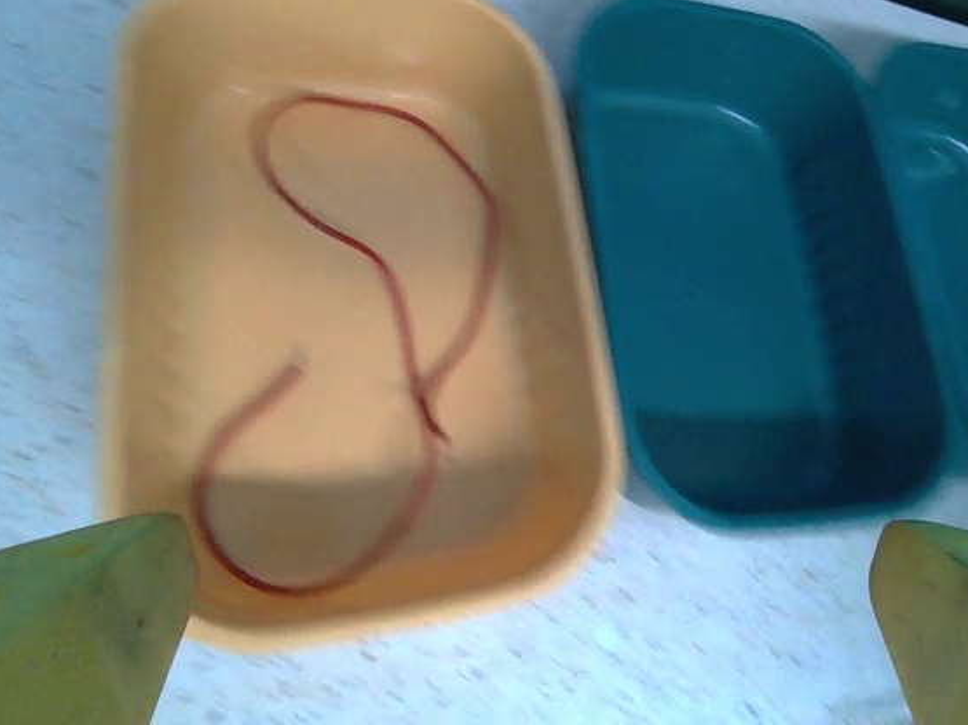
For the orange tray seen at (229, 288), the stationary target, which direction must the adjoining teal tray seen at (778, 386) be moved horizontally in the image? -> left
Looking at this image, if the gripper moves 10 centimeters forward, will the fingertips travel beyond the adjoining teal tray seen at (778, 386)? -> no
